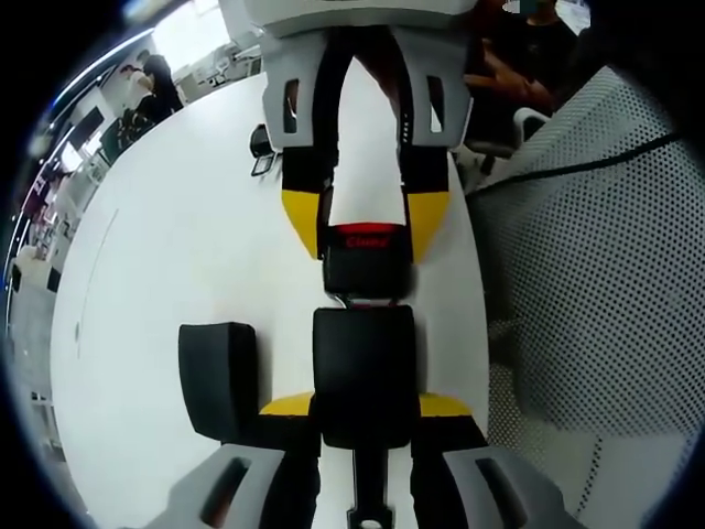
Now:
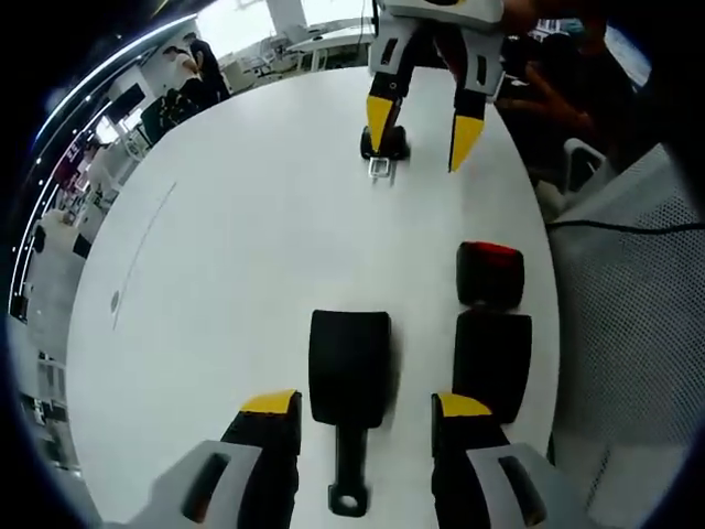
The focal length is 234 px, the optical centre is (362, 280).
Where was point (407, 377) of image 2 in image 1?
[276, 389]
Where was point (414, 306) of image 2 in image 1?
[281, 310]
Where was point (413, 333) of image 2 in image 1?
[280, 340]
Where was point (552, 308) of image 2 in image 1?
[472, 295]
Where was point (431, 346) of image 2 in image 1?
[299, 354]
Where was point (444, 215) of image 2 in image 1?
hidden
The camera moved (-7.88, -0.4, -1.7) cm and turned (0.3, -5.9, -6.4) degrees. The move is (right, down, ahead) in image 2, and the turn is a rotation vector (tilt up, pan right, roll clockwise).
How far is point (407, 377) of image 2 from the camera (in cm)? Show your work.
In image 1: (276, 389)
Lens distortion: too large to triangulate
Estimated depth ~ 15.1 cm
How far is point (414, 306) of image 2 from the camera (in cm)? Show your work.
In image 1: (281, 310)
Lens distortion: small
Corrected for the turn = (281, 310) rotated by (-0.3, 5.9, 6.4) degrees = (304, 303)
Parallax in x = 304 - 414 = -110 px
Pixels from centre = 304 - 362 = -58 px
Depth = (focal length * move right - pixels from centre * move ahead) / parallax = (234 * (-7.88) - (-58) * (-1.7)) / (-110) = (-1843.92 - 98.6) / (-110) = -1942.52 / (-110) = 17.7 cm
